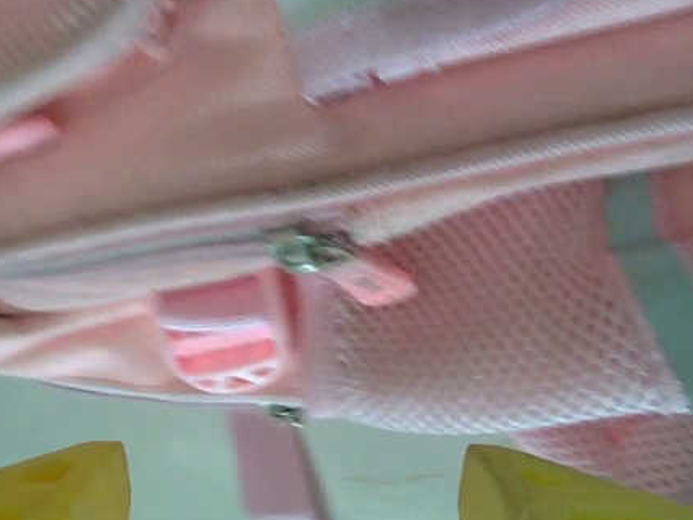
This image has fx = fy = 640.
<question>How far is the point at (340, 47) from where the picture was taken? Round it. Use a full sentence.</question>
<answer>From where the picture was taken, the point at (340, 47) is about 0.11 m away.</answer>
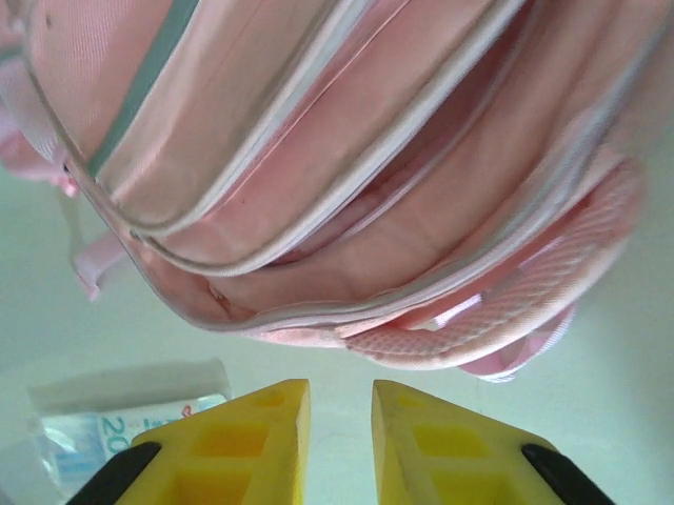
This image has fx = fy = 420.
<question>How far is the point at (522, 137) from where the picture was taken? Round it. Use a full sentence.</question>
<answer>From where the picture was taken, the point at (522, 137) is about 0.14 m away.</answer>
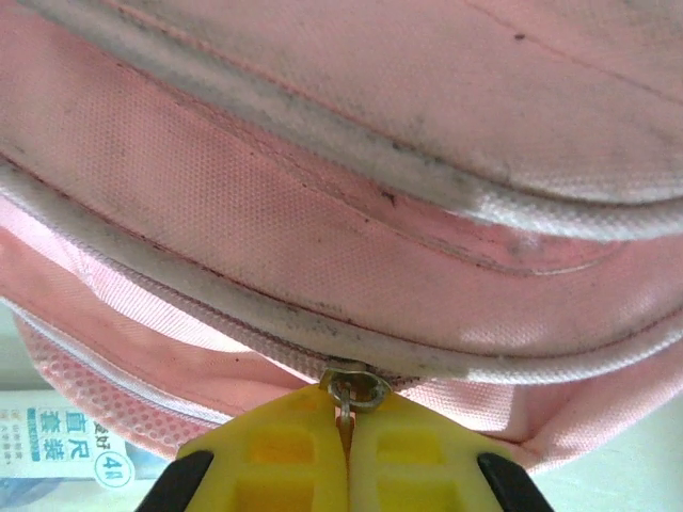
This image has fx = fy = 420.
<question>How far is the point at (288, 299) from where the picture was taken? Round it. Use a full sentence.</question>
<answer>From where the picture was taken, the point at (288, 299) is about 0.08 m away.</answer>
